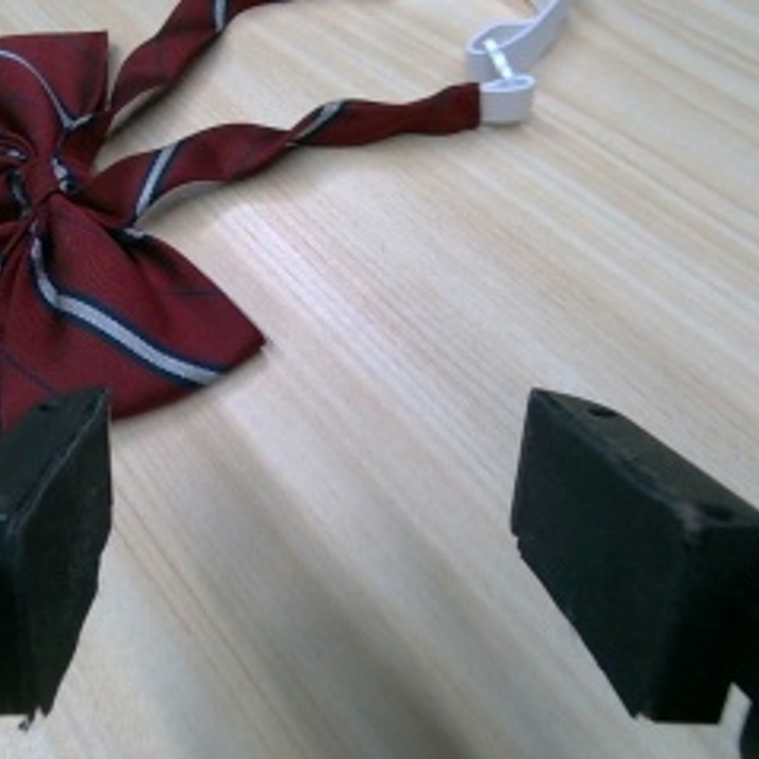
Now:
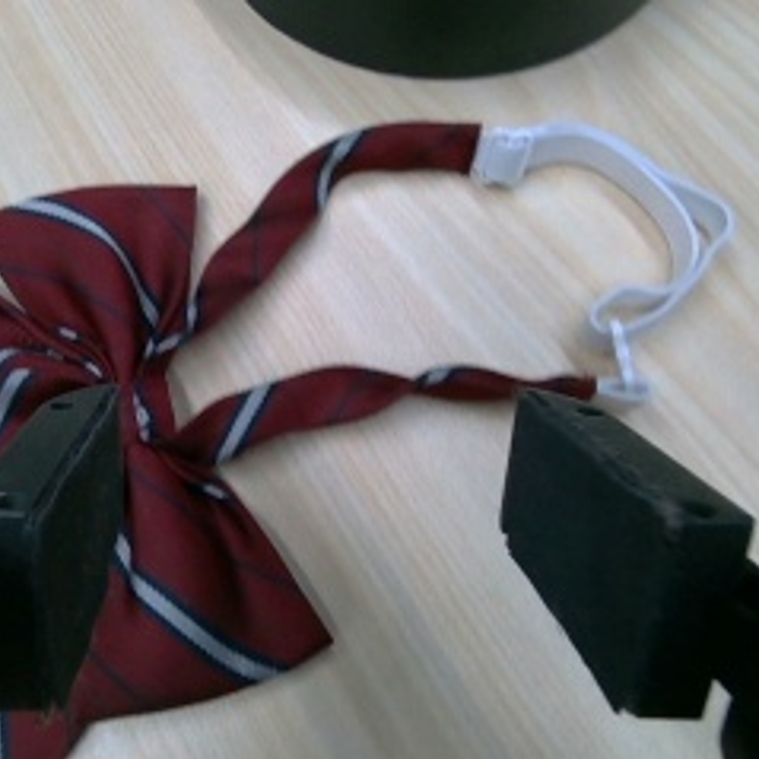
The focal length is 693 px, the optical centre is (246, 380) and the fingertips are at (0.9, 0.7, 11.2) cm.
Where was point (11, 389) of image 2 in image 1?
out of view
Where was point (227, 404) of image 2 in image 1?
[139, 162]
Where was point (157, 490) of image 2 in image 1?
[79, 225]
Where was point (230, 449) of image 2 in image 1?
[146, 198]
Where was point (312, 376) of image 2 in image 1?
[215, 131]
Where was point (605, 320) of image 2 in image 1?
[480, 45]
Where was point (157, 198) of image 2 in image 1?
[71, 41]
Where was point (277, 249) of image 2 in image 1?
[182, 57]
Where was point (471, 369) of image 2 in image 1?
[361, 102]
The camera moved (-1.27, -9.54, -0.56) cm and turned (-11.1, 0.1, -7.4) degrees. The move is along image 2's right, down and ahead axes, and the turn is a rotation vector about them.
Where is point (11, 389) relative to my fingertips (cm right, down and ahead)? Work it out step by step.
In image 1: out of view, so can't triangulate
Depth by eye ≈ 17.2 cm
Right of the camera = (x − centre x) × depth ÷ focal length = (11 − 246) × 17.2 ÷ 693 = -5.8 cm
Down from the camera = (y − centre y) × depth ÷ focal length = (389 − 380) × 17.2 ÷ 693 = 0.2 cm
Offset = (right, down, depth) − fingertips = (-5.8, 0.2, 17.2) − (0.9, 0.7, 11.2) = (-6.7, -0.5, 6.0) cm
Between the fingers? no
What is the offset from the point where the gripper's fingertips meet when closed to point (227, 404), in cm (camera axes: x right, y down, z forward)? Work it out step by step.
In image 1: (139, 162)
Lens distortion: small
Without the rotation = (139, 162) rotated by (11.1, -0.1, 7.4) degrees = (169, -11)
Parallax in y = -11 − 404 = -415 px
Pixels from centre = -11 − 380 = -391 px
Depth = (focal length × move down − pixels from centre × move ahead) ÷ parallax = (693 × (-9.54) − (-391) × (-0.56)) ÷ (-415) = (-6611.22 − 218.96) ÷ (-415) = -6830.18 ÷ (-415) = 16.5 cm
Right of the camera = (x − centre x) × depth ÷ focal length = (227 − 246) × 16.5 ÷ 693 = -0.5 cm
Down from the camera = (y − centre y) × depth ÷ focal length = (404 − 380) × 16.5 ÷ 693 = 0.6 cm
Offset = (right, down, depth) − fingertips = (-0.5, 0.6, 16.5) − (0.9, 0.7, 11.2) = (-1.4, -0.1, 5.3) cm
Between the fingers? no
